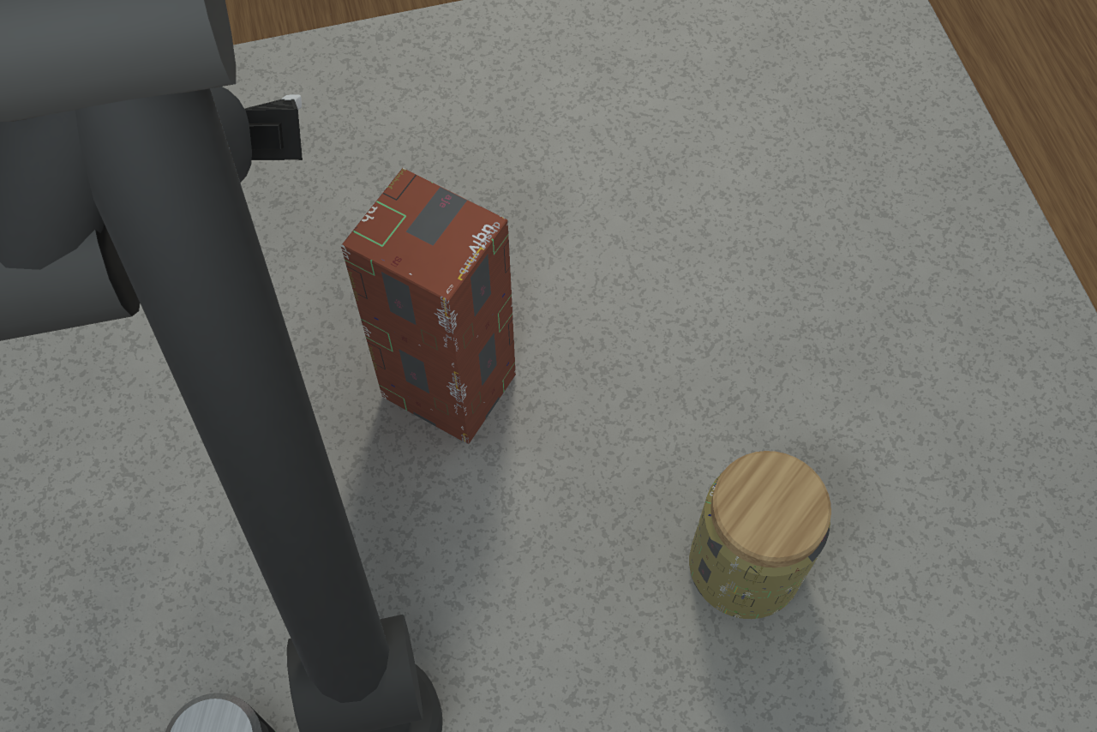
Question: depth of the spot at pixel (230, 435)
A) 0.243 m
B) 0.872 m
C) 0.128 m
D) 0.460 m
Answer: D

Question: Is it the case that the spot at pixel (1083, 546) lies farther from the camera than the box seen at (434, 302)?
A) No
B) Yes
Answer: B

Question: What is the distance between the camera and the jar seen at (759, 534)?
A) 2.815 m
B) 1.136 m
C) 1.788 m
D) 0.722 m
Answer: D

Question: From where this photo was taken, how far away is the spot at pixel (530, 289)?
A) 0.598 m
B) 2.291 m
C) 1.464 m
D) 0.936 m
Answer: D

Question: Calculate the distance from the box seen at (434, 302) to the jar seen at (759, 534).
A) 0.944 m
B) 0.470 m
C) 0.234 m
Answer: C

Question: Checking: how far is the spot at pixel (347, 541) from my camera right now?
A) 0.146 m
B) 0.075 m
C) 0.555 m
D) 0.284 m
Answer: C

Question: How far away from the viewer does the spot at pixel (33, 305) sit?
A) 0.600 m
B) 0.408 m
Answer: B

